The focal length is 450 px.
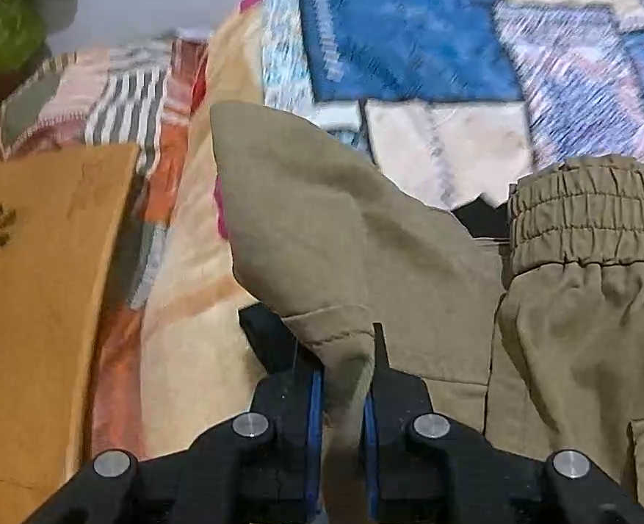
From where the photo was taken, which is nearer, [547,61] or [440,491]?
[440,491]

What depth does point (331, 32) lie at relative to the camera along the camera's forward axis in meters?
0.395

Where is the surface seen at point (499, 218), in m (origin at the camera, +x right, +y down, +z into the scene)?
(0.141, -0.033, 0.338)

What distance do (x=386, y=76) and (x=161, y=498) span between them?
1.267 feet

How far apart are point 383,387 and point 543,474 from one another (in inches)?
1.50

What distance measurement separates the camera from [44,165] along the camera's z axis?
0.432 meters

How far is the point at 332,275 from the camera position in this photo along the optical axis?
0.108m

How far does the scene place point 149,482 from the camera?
0.224 feet

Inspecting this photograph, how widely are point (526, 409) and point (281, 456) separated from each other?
9.8 cm

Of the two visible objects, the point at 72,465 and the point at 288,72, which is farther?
the point at 288,72

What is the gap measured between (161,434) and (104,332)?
0.134 metres

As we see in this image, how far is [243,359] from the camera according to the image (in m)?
0.279

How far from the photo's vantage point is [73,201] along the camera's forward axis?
0.399 metres

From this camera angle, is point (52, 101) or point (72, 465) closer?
point (72, 465)

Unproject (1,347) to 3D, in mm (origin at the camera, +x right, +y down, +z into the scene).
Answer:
(-269, 78, 306)

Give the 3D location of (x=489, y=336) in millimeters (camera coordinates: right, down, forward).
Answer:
(59, 27, 151)

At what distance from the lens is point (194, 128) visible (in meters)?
0.468

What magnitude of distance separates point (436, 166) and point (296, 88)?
0.142 meters

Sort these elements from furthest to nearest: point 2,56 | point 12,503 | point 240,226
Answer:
point 2,56
point 12,503
point 240,226

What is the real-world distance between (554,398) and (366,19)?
15.18 inches

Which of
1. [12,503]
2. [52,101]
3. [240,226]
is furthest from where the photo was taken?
[52,101]

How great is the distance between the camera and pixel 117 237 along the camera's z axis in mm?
377

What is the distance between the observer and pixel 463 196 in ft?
1.185
